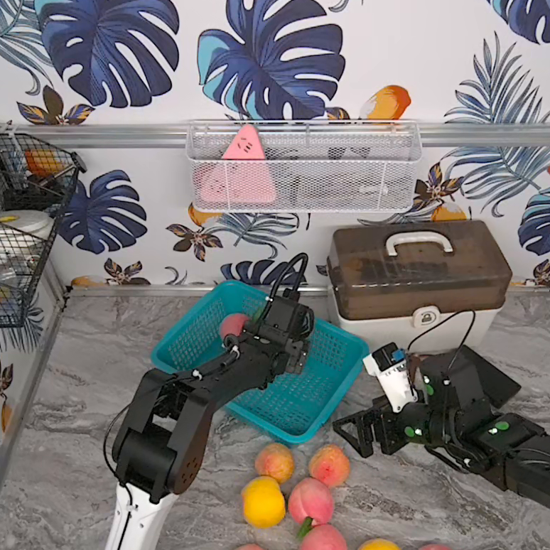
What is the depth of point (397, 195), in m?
0.916
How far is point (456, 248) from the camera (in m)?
1.016
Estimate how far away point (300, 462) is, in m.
0.965
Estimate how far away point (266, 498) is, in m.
0.864
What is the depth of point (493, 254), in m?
1.024
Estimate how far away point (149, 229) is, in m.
1.160
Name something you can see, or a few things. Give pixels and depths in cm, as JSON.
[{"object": "yellow peach", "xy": [264, 504], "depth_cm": 85.8}, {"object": "pink triangle card", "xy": [236, 187], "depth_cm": 90.4}, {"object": "pink peach", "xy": [324, 548], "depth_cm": 80.6}]
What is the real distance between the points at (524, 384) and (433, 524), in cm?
38.0
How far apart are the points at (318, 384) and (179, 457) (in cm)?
51.4
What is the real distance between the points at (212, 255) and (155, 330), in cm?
21.3
